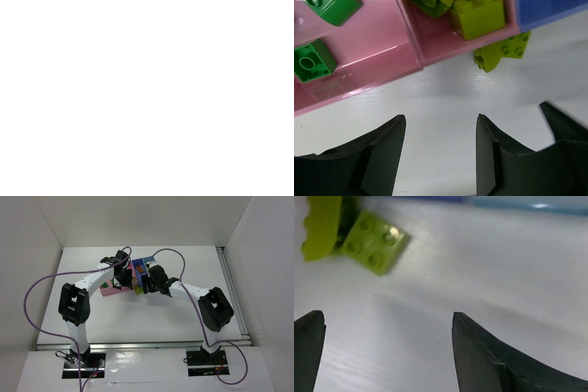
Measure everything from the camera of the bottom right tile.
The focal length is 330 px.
fingers to the yellow-green bricks @ x=371, y=242 forward along the gripper's axis - 7 centimetres
